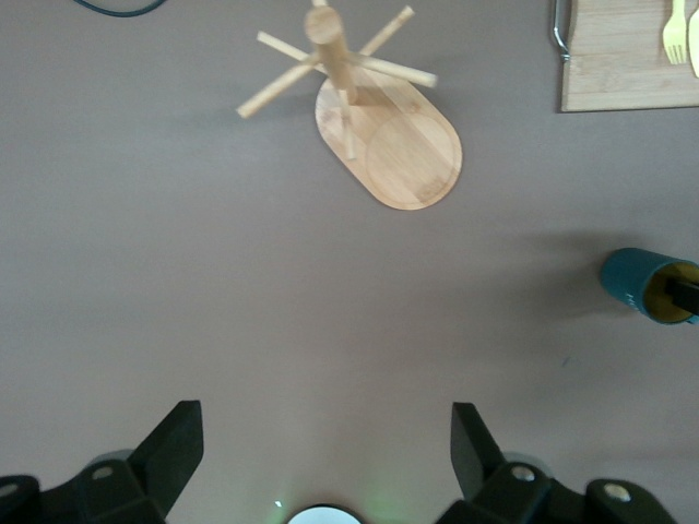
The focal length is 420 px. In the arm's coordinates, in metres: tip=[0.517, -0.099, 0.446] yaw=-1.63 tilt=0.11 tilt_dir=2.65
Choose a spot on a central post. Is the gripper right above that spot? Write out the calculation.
Central post: pixel (323, 30)
Going straight down, the gripper lands at: (360, 251)
Error right in the image ≈ -0.014 m
Error up in the image ≈ 0.196 m
Image right, in the arm's axes = (cos(yaw), sin(yaw)) = (cos(-1.63), sin(-1.63)) = (-0.059, -0.998)
Image up, in the arm's axes = (-sin(yaw), cos(yaw)) = (0.998, -0.059)
Move = error right · image right + error up · image up = -0.014 · (-0.059, -0.998) + 0.196 · (0.998, -0.059) = (0.196, 0.002) m
New position = tip + move = (0.517, -0.099) + (0.196, 0.002) = (0.713, -0.097) m
Distance to move = √(0.196² + 0.002²) = 0.196 m
Lined up (within 0.02 m)? 0.196 ≥ 0.02, so no
